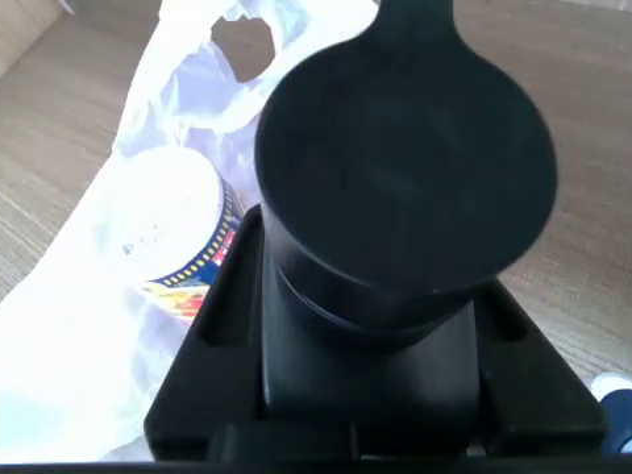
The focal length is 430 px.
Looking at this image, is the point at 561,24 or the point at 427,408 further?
the point at 561,24

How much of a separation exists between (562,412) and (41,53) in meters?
0.56

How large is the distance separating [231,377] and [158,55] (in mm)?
232

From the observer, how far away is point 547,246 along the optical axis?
258 millimetres

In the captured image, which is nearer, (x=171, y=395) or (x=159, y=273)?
(x=171, y=395)

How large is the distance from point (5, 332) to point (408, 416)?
21.0 centimetres

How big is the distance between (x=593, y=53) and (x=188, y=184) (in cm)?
30.3

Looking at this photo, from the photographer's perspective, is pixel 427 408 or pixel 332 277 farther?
pixel 427 408

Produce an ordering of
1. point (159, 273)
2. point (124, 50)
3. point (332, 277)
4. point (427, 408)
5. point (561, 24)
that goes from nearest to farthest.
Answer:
point (332, 277), point (427, 408), point (159, 273), point (561, 24), point (124, 50)

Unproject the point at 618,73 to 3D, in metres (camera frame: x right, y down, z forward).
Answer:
(0.208, -0.113, 0.300)

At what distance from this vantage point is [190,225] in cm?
18.8

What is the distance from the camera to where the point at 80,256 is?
22.9 cm

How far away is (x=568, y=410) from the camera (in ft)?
0.24

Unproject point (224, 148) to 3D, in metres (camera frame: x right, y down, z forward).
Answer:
(-0.060, -0.058, 0.279)

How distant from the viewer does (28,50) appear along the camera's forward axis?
1.504 feet

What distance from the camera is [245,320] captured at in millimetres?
87

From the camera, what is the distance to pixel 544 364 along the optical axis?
8.0 cm

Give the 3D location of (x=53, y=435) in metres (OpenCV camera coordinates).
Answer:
(-0.139, 0.105, 0.223)

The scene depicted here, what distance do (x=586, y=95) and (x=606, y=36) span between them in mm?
61

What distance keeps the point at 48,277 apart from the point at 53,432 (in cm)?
8.3

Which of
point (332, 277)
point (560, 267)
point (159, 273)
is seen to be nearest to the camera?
point (332, 277)

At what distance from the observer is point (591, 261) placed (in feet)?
0.81

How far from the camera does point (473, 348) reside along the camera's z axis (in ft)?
0.24
